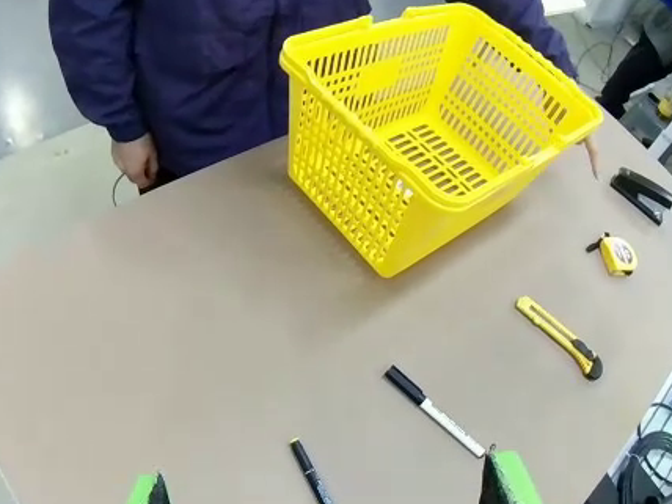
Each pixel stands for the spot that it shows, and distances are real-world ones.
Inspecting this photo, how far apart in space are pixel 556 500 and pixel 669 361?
31.9 centimetres

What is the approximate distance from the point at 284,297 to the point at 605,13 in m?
3.248

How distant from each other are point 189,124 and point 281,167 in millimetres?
164

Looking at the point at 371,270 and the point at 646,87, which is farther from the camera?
the point at 646,87

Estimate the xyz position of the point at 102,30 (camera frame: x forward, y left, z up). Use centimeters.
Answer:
(64.1, 28.7, 28.8)

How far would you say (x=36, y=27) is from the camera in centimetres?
214.5

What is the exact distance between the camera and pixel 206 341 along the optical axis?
0.560m

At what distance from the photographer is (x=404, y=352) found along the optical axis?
0.614m

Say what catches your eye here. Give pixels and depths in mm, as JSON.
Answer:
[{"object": "marker", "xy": [432, 410], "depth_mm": 575}]

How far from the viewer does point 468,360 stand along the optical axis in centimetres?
63.2

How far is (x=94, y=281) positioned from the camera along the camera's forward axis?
56.4cm

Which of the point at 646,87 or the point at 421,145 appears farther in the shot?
the point at 646,87

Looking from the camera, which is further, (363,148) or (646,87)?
(646,87)

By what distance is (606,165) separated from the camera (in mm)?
947

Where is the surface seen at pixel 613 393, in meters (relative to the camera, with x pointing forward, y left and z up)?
(0.663, -0.364, -0.173)

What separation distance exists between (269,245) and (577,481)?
1.480 feet

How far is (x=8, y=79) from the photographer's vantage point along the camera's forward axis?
1.931 metres

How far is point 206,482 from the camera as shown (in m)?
0.478
